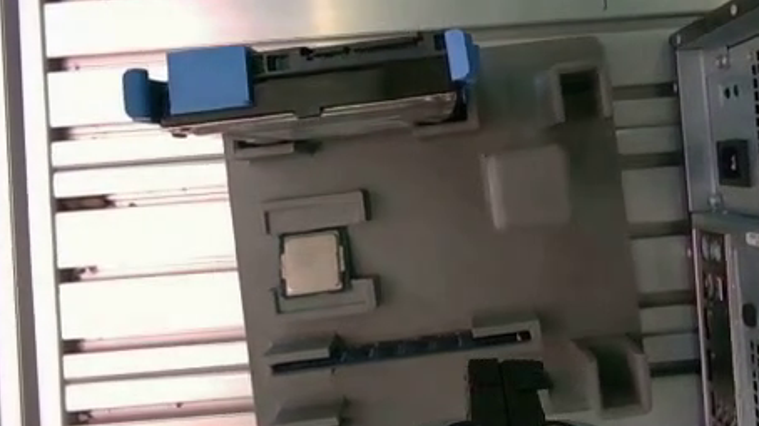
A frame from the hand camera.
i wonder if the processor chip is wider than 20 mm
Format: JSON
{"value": true}
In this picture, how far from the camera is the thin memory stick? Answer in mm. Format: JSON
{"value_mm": 353}
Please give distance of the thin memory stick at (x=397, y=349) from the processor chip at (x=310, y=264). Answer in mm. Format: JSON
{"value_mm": 65}
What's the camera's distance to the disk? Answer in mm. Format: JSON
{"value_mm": 222}
